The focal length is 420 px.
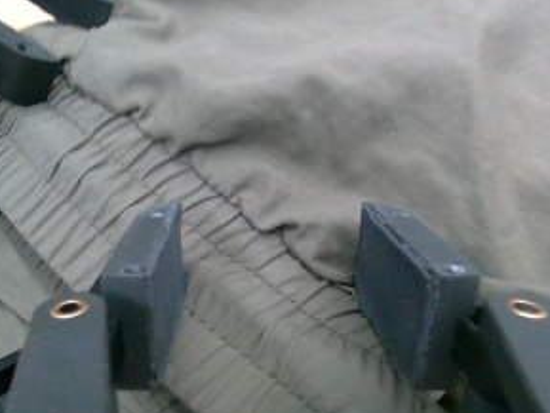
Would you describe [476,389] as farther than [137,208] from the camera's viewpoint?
No

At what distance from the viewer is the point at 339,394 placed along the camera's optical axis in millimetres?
86

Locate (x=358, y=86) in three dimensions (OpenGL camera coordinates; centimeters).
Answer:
(2.8, 4.1, -14.3)

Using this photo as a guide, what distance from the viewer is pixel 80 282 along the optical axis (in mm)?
100

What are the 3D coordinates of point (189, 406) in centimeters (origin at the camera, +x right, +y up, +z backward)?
(-1.8, -4.2, -8.5)

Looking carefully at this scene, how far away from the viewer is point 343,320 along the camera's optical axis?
94mm

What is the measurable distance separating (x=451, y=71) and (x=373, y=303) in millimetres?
103

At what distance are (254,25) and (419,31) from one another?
68 mm

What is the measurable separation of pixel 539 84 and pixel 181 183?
0.148m

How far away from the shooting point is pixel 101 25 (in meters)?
0.172

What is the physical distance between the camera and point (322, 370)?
0.287ft

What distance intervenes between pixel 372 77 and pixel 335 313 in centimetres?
8.8

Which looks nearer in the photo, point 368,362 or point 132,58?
point 368,362

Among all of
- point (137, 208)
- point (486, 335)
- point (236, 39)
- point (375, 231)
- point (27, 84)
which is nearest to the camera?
point (486, 335)

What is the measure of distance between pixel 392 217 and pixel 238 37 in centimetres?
11.9

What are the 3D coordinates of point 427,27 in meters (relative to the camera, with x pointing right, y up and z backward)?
(0.062, 0.074, -0.177)

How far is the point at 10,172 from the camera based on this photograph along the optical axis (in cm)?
13.1

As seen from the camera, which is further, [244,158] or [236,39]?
[236,39]

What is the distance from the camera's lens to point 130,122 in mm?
140

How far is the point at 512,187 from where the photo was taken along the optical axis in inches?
5.09

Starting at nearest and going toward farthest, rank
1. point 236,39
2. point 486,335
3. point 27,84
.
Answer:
1. point 486,335
2. point 27,84
3. point 236,39

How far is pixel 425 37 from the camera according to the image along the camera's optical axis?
6.65 inches

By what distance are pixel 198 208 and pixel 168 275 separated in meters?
0.036
